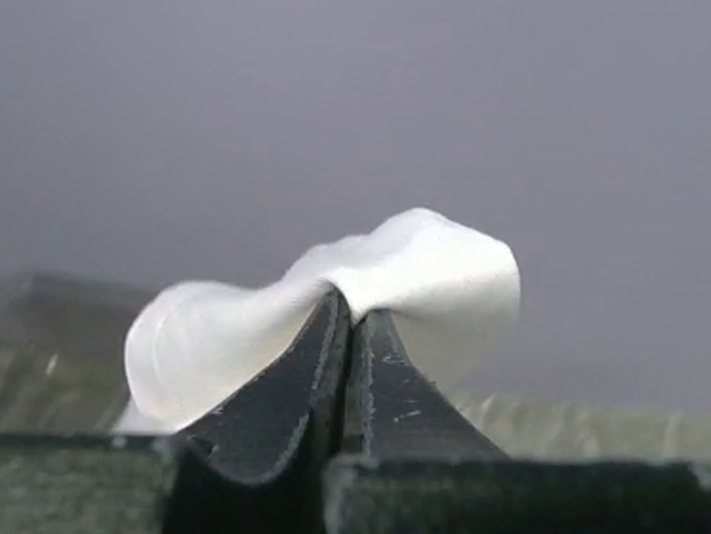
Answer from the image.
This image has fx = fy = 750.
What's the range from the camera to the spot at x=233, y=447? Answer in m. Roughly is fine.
It's about 0.08 m away.
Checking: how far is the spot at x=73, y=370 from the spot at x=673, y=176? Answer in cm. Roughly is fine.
Approximately 54 cm.
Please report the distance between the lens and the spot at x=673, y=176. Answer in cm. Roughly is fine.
It's roughly 49 cm from the lens.
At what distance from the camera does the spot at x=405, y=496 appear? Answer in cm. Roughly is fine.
3 cm from the camera.
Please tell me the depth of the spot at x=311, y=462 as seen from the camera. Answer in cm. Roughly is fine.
Maybe 7 cm.
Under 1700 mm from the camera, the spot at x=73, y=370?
Yes
